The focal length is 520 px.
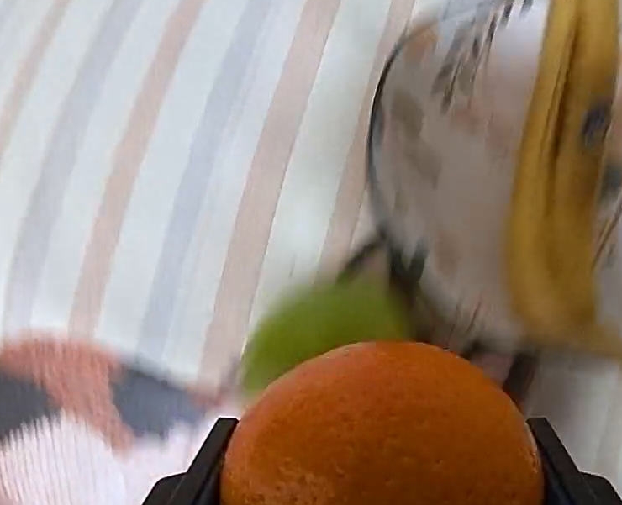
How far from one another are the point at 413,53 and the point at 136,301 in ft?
0.50

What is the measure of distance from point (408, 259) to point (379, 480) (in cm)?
11.4

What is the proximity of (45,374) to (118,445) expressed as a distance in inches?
1.86

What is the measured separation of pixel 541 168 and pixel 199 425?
6.61 inches

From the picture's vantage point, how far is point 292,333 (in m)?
0.16

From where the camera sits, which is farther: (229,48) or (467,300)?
(229,48)

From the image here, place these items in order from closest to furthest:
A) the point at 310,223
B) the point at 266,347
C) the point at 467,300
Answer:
the point at 266,347
the point at 467,300
the point at 310,223

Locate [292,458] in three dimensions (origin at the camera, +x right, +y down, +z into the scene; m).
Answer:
(-0.004, 0.034, 0.082)

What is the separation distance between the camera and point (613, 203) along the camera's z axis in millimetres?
203

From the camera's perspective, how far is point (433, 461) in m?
0.08

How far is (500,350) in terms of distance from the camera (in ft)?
0.67

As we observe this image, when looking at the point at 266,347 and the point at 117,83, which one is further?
the point at 117,83

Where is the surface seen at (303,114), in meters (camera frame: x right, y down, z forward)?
(-0.004, -0.060, 0.221)

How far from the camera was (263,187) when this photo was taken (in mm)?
217

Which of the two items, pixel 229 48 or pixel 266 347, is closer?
pixel 266 347

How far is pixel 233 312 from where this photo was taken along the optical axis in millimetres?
210

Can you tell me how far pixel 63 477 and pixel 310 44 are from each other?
22.8 cm

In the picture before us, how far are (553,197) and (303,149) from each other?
0.10 metres

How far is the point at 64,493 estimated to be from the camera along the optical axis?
0.657ft

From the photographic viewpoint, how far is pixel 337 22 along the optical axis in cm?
22.8

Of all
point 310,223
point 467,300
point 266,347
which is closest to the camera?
point 266,347

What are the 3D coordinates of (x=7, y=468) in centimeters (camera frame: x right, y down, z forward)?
(-15.1, 9.9, 20.2)

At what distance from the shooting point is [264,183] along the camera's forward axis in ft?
0.71
